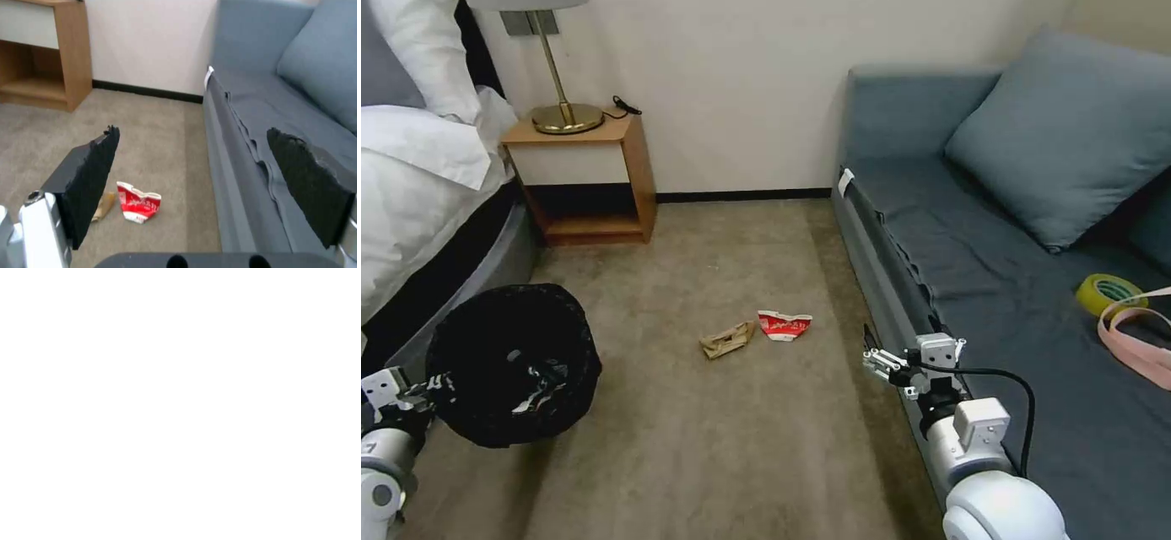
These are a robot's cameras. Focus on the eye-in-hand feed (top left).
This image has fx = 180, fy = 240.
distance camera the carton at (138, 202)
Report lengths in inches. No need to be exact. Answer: 26 inches
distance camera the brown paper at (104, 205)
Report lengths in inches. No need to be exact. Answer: 26 inches
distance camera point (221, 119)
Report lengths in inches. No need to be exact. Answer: 26 inches
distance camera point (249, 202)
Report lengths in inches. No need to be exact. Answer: 16 inches
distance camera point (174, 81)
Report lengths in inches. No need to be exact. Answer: 53 inches
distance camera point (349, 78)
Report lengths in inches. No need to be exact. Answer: 25 inches
